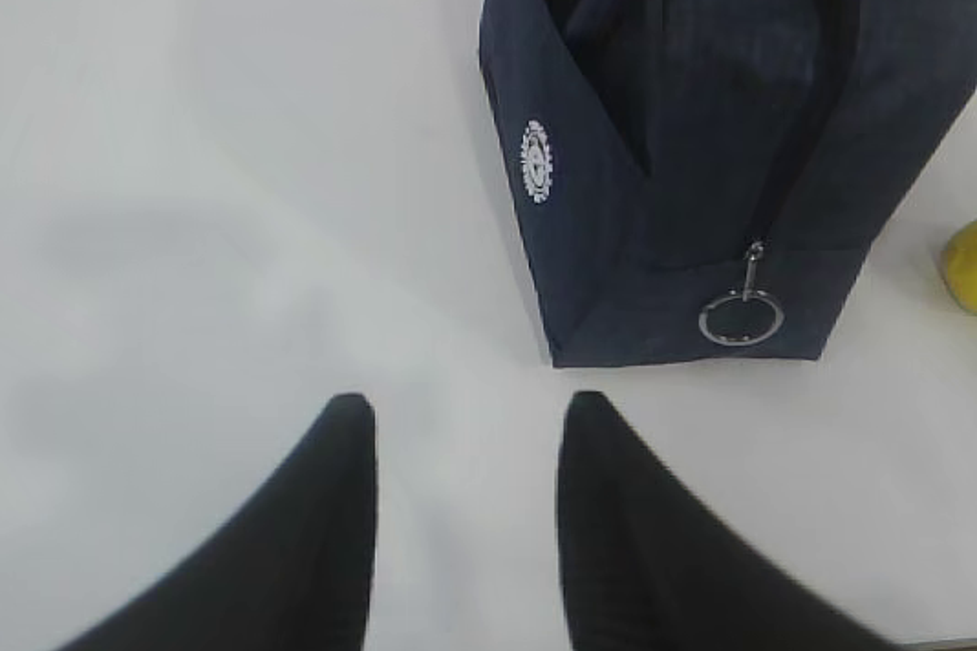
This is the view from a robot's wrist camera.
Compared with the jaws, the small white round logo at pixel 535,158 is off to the right.
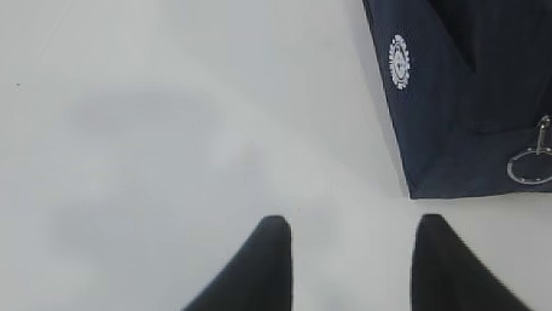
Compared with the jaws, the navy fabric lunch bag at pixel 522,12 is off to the right.
